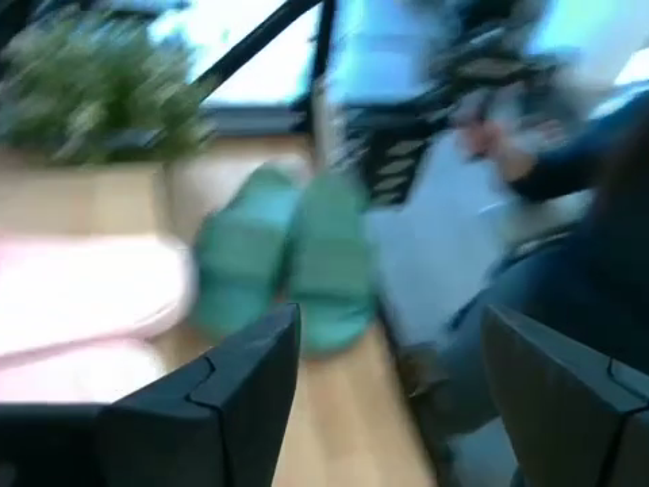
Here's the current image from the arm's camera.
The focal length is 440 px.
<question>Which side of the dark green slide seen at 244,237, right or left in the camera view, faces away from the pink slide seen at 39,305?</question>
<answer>Right.</answer>
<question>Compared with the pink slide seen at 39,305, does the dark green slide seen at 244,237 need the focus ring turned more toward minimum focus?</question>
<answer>No.</answer>
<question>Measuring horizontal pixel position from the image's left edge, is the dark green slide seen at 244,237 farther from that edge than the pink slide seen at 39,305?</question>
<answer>Yes.</answer>
